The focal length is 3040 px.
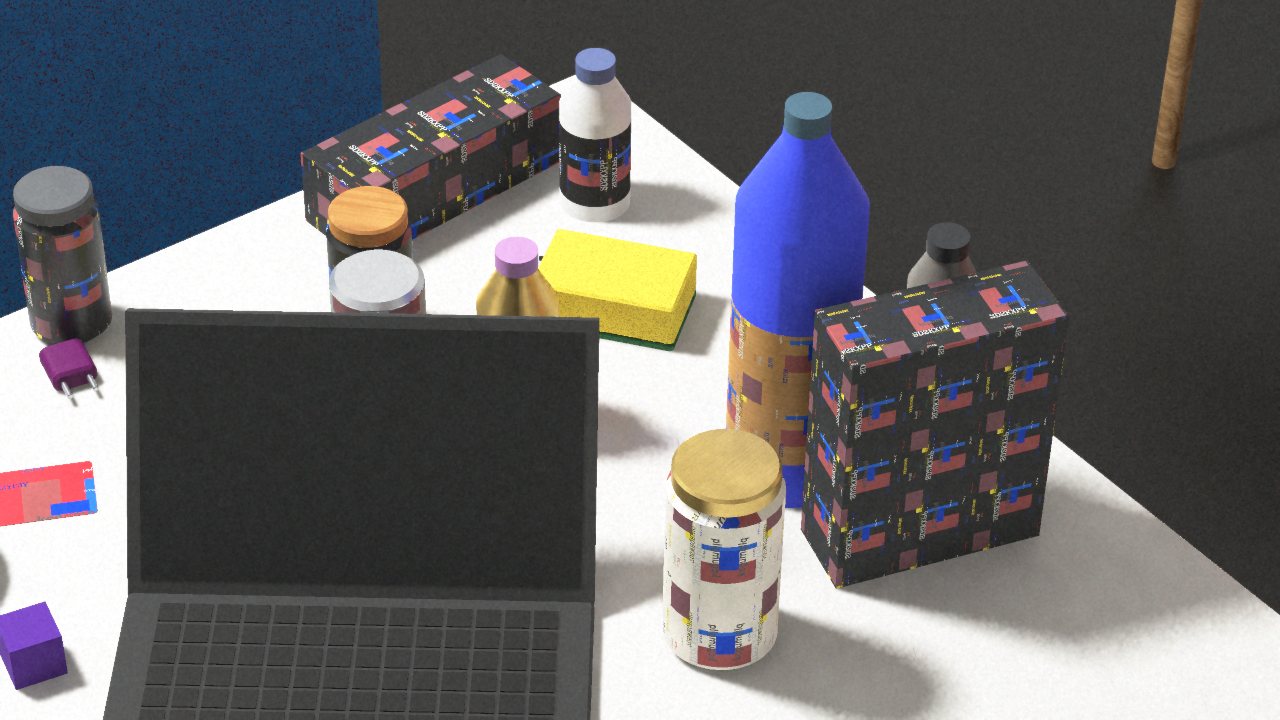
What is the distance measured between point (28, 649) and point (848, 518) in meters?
0.538

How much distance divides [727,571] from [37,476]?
0.517 meters

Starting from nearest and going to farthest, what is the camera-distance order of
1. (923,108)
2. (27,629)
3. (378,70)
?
(27,629) → (378,70) → (923,108)

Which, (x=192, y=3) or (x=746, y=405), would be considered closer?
(x=746, y=405)

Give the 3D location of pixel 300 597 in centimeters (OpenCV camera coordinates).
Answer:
(-22.5, 15.7, 201.8)

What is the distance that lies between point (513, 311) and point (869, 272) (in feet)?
4.427

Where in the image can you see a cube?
(31, 645)

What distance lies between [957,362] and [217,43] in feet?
3.257

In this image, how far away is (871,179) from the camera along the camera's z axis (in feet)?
11.540

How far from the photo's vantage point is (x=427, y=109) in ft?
7.682

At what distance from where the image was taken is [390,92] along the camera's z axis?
363.5 centimetres

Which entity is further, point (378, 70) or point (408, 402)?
point (378, 70)

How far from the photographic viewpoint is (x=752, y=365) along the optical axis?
2036mm

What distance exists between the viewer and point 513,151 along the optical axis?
2355mm

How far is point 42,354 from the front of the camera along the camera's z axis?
219.6 centimetres

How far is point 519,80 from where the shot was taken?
2.372 m

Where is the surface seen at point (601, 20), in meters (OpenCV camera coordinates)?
(-0.047, -0.419, 3.755)

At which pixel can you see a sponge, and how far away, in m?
(622, 286), 2.223 m

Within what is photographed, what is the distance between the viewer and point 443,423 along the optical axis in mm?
1998
